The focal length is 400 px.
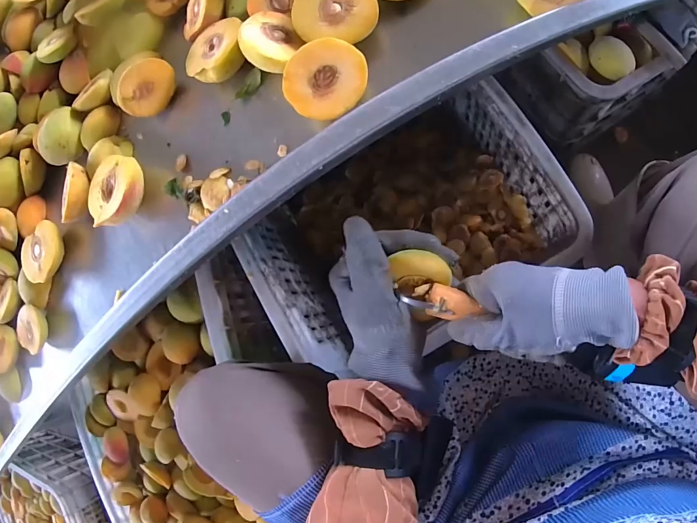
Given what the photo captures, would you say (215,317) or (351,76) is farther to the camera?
(215,317)

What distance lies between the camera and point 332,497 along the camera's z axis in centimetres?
25.5

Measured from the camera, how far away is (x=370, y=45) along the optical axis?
318 millimetres

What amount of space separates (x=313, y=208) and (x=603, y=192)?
49.0 centimetres

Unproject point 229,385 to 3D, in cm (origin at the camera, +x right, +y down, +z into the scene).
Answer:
(-9.4, 9.3, 29.2)

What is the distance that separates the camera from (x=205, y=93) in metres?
0.340

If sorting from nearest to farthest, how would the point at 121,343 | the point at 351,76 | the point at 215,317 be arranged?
the point at 351,76 → the point at 215,317 → the point at 121,343

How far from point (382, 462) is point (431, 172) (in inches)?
16.96

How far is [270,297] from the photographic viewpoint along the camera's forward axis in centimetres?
44.5

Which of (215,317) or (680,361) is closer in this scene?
(680,361)

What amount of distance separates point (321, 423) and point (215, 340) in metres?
0.207

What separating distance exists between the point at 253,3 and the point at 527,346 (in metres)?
0.348

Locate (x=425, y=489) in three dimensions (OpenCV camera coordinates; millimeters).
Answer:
(64, 201, 309)

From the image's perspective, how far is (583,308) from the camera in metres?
0.208

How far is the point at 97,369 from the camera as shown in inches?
20.44

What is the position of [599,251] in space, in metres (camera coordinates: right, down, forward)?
(0.364, -0.022, 0.507)

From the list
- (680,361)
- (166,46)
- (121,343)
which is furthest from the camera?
(121,343)

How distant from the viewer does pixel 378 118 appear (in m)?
0.242

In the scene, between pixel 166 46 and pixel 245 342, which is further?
pixel 245 342

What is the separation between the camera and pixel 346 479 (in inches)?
10.30

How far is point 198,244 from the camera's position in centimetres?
26.6

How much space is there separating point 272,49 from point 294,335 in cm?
29.2

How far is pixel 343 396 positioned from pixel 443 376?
19.3 cm
